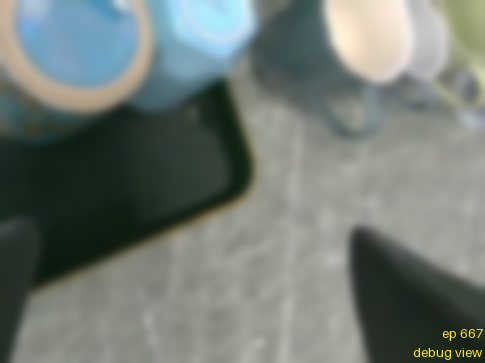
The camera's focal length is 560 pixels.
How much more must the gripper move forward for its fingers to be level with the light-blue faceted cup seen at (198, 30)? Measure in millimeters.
around 180 millimeters
